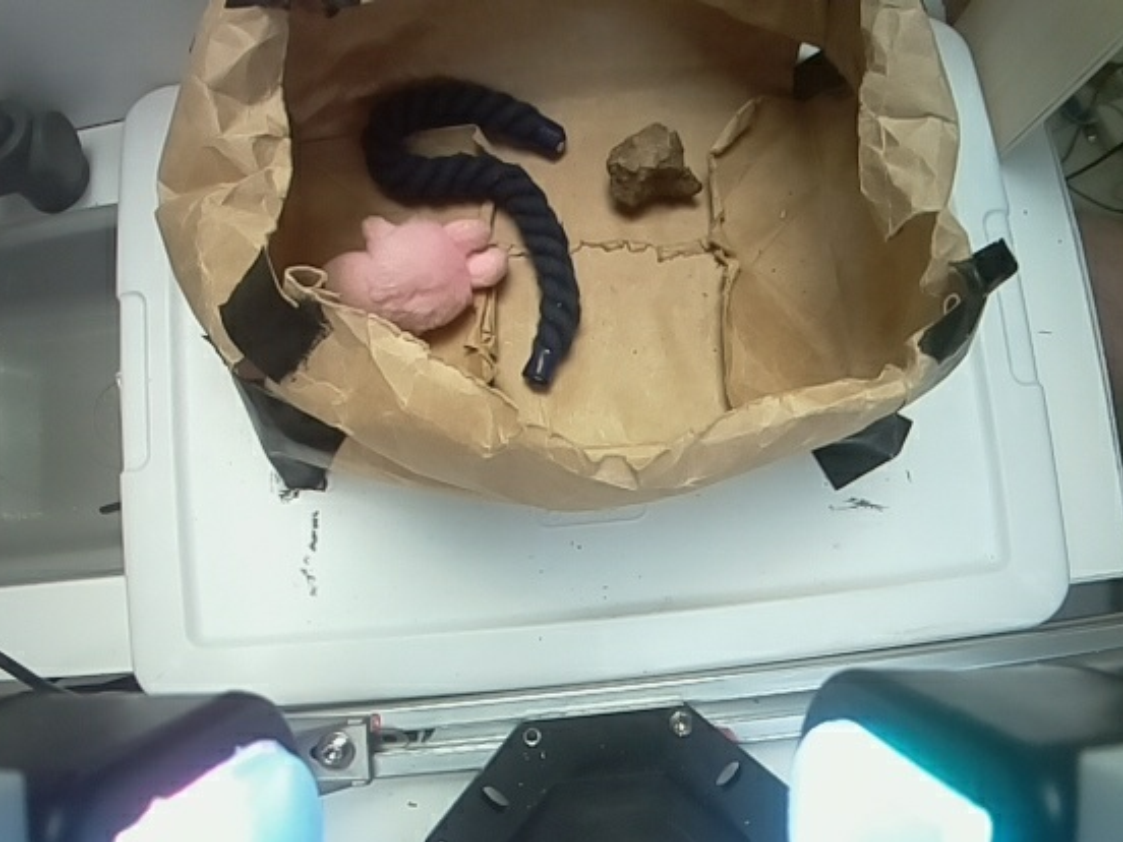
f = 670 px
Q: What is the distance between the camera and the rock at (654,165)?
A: Seen from the camera, the rock at (654,165) lies at a depth of 271 millimetres.
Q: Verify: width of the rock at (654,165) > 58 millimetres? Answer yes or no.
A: No.
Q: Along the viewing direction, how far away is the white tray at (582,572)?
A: Looking through the camera, the white tray at (582,572) is about 287 millimetres away.
